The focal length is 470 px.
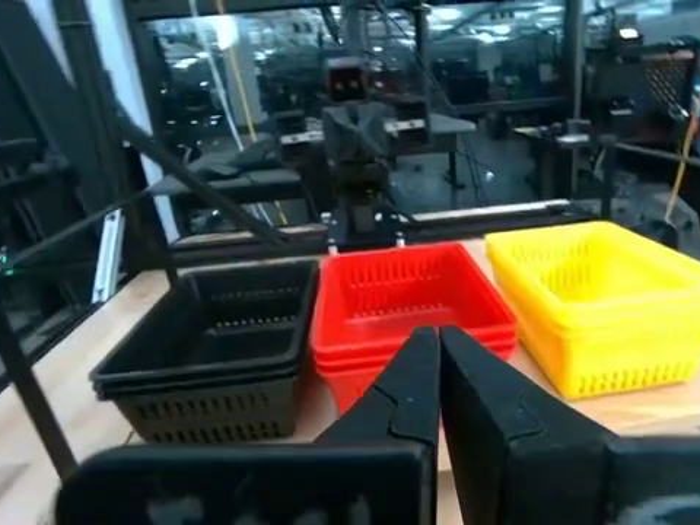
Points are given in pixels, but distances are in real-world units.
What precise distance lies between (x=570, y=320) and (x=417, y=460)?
254 mm

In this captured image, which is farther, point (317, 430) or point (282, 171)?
point (282, 171)

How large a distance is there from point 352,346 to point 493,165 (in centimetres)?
359.3

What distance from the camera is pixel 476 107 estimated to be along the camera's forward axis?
11.724ft

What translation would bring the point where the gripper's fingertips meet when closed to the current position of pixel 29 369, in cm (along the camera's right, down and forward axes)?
(-16.6, 3.0, 12.2)

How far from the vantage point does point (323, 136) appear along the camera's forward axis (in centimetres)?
57.7

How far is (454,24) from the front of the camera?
3.40m

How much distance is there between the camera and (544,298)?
274 millimetres

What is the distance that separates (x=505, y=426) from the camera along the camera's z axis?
0.06 metres

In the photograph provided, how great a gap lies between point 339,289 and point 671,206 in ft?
11.36

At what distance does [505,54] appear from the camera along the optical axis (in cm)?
343.7

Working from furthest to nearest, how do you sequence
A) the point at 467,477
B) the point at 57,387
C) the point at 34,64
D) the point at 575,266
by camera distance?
the point at 34,64
the point at 57,387
the point at 575,266
the point at 467,477

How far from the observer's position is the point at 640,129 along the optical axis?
2361mm

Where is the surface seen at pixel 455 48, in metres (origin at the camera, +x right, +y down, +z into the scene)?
(0.788, -1.582, 3.450)

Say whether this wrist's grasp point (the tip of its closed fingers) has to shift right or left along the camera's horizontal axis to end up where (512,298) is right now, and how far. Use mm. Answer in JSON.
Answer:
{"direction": "right", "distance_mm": 97}

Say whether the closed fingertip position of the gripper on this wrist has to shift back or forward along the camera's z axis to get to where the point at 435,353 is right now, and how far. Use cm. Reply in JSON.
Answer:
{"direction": "back", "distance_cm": 2.1}

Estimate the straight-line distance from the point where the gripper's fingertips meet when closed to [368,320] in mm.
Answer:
285

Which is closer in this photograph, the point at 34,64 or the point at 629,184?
the point at 34,64

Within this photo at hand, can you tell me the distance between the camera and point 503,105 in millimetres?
3549

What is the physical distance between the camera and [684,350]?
10.97 inches

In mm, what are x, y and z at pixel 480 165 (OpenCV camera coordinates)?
(1021, -754, 3613)

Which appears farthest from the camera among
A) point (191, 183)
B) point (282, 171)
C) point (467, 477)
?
point (282, 171)

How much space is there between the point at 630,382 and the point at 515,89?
3668mm

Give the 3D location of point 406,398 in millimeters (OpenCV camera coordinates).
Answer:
(8, 20, 69)

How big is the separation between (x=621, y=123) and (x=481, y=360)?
275.4 cm

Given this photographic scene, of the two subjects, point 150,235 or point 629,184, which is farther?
point 629,184

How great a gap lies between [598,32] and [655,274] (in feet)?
11.99
